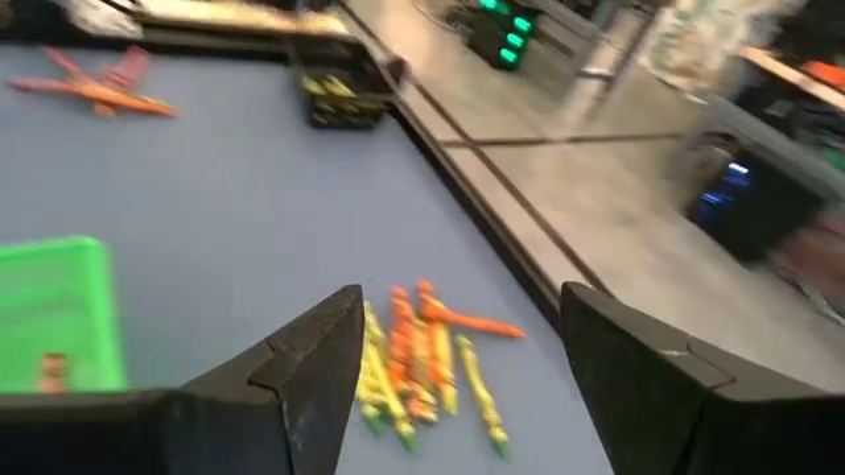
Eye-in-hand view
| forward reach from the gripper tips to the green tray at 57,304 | 12.5 centimetres |
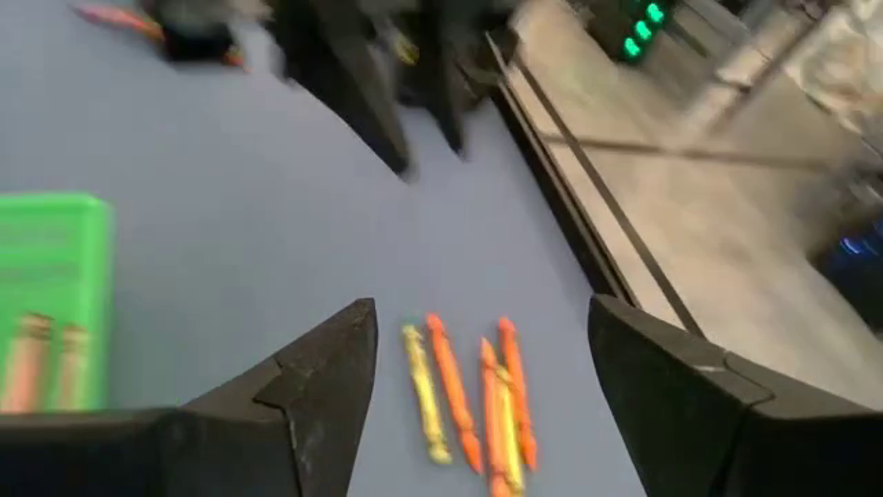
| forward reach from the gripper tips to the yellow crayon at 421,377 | 11.9 centimetres |
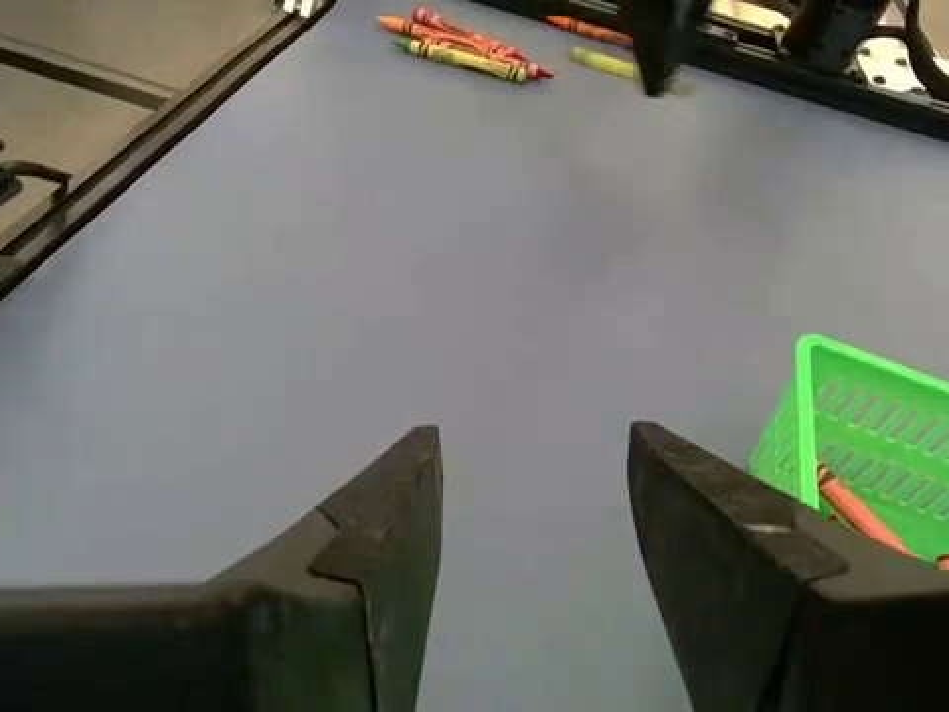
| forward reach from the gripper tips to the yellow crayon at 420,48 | 36.8 centimetres |
